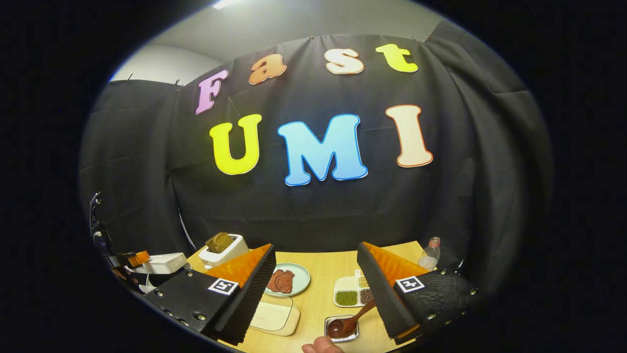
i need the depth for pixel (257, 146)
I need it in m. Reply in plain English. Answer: The depth of pixel (257, 146) is 0.647 m.
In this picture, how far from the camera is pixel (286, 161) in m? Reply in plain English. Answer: Judging by eye, pixel (286, 161) is 0.635 m from the camera.
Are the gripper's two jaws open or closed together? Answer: The two jaws are open, with a wide gap between them.
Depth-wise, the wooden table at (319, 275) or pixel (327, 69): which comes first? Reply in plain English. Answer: The nearer to the camera, of the wooden table at (319, 275) and pixel (327, 69), is the wooden table at (319, 275).
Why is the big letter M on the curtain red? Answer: The letter M is actually blue, not red.
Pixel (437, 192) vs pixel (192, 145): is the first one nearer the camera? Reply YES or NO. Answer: YES
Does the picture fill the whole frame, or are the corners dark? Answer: The corners are dark because the wide-angle lens gives a rounded view with black around it.
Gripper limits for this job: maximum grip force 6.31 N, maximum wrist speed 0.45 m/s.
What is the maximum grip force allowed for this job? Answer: The maximum grip force is 6.31 N.
